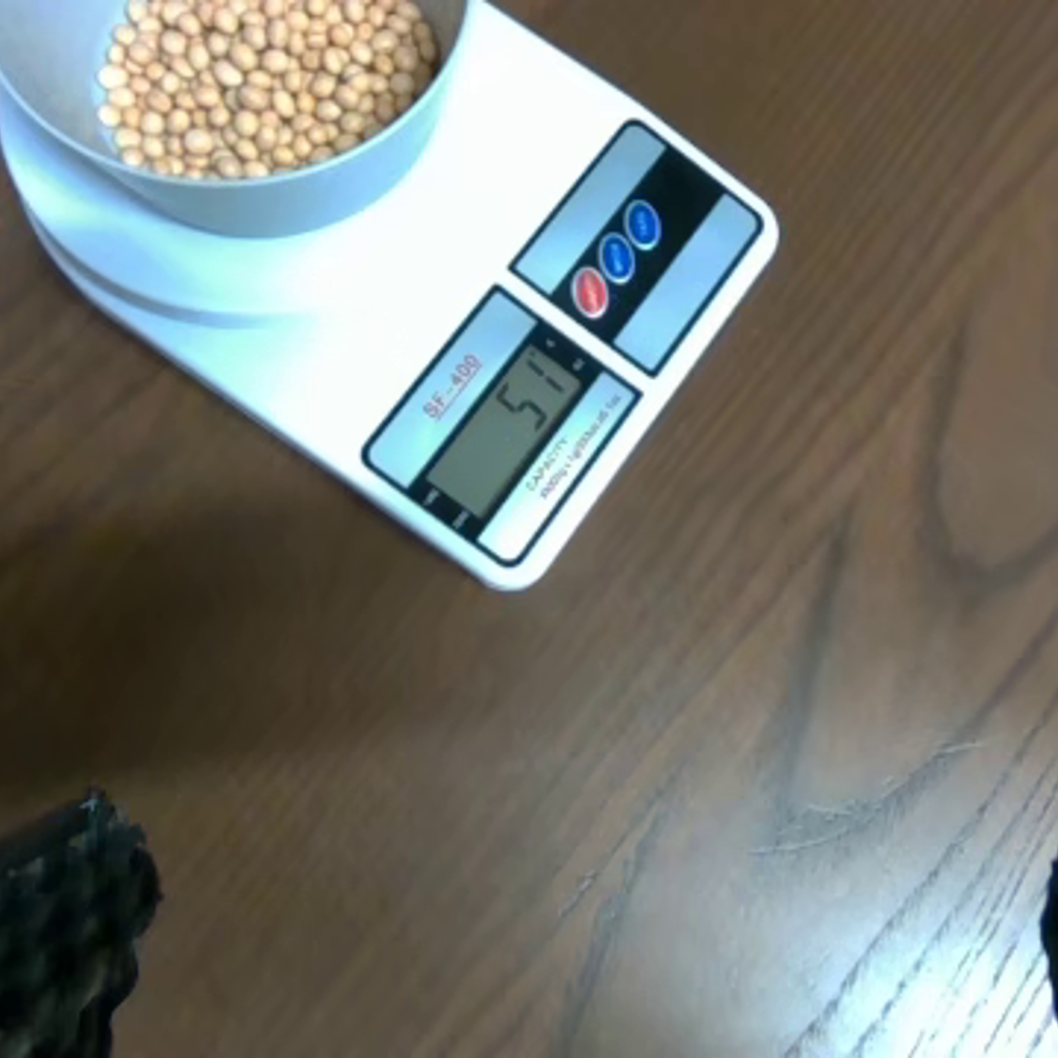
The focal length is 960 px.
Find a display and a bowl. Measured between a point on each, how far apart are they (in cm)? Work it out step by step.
Display: pixel (524, 407), depth ~ 28.1 cm
Bowl: pixel (48, 69), depth ~ 23.5 cm
Difference across the image ~ 13.9 cm
Depth difference = 28.1 - 23.5 = 4.6 cm
Straight-line distance = sqrt(difference across the image**2 + depth difference**2) = sqrt(13.9**2 + 4.6**2) = 14.6 cm
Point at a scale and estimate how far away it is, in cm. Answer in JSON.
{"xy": [459, 339], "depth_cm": 28.0}
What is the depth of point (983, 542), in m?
0.31
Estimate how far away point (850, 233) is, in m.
0.33
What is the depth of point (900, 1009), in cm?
27.4
